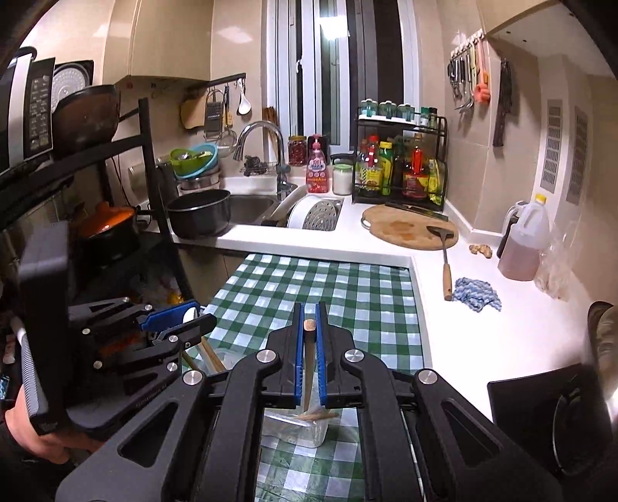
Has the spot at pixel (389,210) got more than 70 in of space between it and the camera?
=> No.
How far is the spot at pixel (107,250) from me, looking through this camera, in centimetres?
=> 55.0 cm.
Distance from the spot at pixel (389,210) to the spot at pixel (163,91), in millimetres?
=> 1282 mm.
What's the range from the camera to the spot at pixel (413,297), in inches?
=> 21.1 in.
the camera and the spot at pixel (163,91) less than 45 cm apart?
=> No.
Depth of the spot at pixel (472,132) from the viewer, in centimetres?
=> 57.2 cm.
